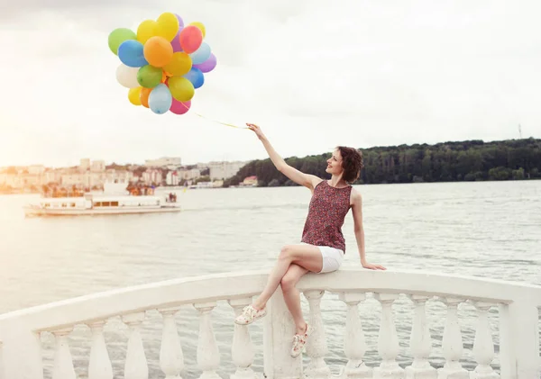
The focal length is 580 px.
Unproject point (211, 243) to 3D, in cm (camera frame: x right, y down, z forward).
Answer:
(-543, 498, 5369)

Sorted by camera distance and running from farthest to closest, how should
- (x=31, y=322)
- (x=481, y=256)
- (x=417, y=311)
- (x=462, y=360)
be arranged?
1. (x=481, y=256)
2. (x=462, y=360)
3. (x=417, y=311)
4. (x=31, y=322)

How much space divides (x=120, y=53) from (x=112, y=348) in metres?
12.6

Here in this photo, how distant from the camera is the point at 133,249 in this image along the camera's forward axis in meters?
52.5

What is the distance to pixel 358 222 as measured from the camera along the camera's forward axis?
3916 mm

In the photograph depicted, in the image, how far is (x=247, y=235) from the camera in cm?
5934

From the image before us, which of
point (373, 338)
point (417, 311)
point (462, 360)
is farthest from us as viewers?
point (373, 338)

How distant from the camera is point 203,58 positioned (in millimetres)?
4316

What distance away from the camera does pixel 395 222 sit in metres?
63.2

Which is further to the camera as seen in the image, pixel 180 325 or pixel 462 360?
pixel 180 325

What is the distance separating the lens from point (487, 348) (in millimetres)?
3455

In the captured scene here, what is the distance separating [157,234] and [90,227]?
13163 mm

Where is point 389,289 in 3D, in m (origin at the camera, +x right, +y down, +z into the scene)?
(0.70, 0.59, 3.42)

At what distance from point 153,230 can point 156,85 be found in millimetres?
64577

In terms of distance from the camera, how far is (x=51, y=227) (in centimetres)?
7262

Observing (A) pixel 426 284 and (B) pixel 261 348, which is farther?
(B) pixel 261 348

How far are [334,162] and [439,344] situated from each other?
35.7 feet

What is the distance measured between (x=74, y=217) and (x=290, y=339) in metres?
78.6

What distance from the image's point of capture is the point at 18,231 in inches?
2815

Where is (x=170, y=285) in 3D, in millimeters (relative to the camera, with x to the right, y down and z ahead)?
(-534, 517, 3129)

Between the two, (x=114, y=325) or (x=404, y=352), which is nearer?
(x=404, y=352)

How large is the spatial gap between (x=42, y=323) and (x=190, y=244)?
51.9m

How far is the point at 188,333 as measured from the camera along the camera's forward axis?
17.3 meters
